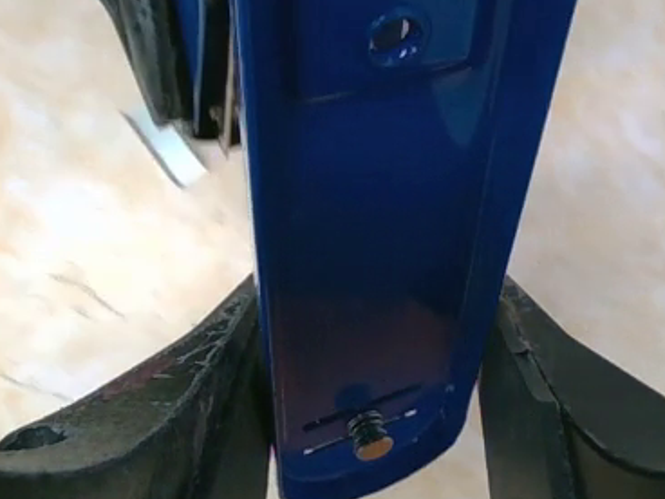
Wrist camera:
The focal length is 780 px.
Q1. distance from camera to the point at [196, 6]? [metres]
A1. about 0.135m

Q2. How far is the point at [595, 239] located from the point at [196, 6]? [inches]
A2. about 8.4in

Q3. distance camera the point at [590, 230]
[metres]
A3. about 0.301m

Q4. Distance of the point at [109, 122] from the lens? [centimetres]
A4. about 31.0cm

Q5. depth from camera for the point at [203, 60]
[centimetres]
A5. about 14.4cm

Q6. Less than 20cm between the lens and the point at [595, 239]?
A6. no

